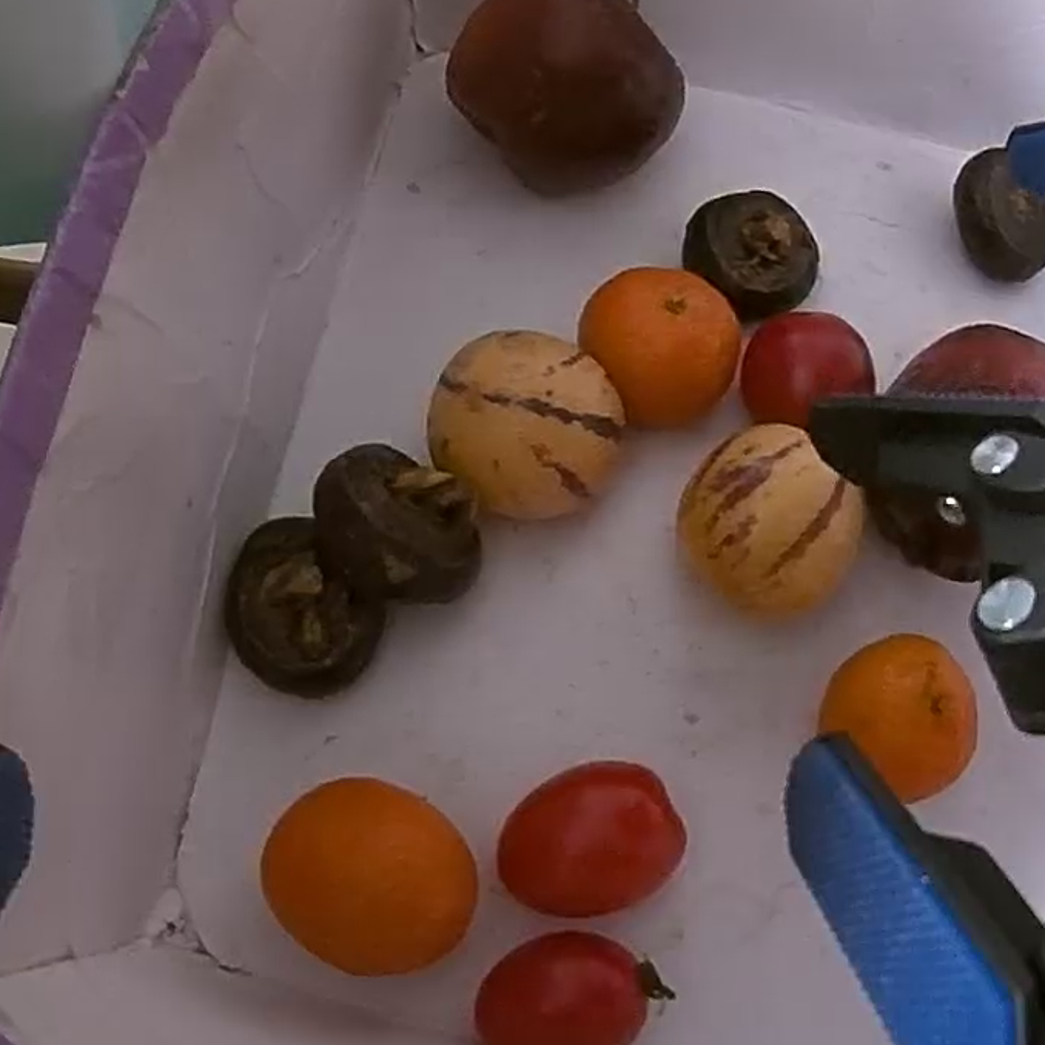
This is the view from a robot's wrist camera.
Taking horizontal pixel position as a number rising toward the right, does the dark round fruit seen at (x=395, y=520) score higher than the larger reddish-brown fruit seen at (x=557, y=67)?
no
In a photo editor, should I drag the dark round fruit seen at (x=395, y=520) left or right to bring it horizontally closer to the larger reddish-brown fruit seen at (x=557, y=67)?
right
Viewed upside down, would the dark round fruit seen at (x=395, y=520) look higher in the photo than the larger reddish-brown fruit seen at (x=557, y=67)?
yes
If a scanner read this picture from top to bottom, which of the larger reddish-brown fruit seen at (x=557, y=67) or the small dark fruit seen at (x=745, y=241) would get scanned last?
the small dark fruit
